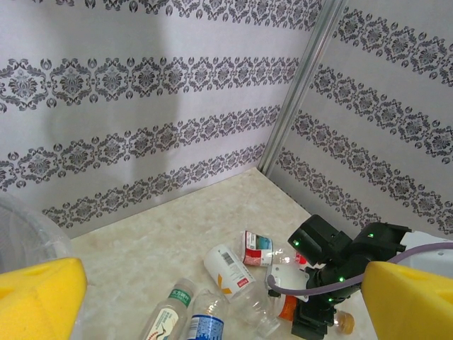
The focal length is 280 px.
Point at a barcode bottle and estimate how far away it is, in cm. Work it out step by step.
Pixel: (209, 306)
Endpoints: (193, 313), (223, 319)
Size in pixels = √((223 - 193)² + (319 - 313)²) = 31 px
Actual size ≈ 5.2 cm
Depth = focal length · actual size / size in pixels = 280 · 5.2 / 31 = 47.0 cm
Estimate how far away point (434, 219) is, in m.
0.629
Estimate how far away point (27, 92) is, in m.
0.369
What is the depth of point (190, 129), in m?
0.625
